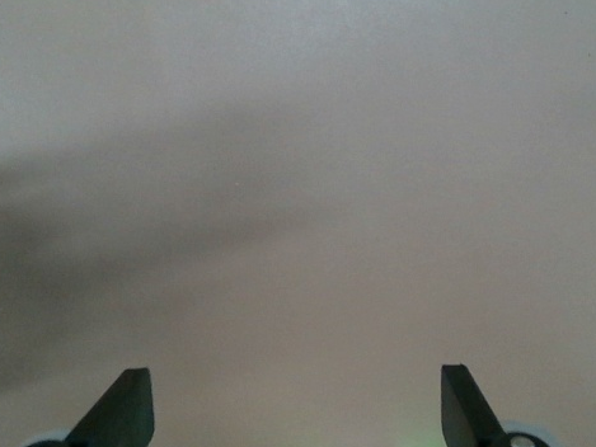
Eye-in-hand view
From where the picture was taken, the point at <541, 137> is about 22 inches away.
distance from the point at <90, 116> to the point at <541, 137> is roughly 20 inches
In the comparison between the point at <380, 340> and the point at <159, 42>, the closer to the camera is the point at <159, 42>.
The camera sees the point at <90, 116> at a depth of 21 inches.
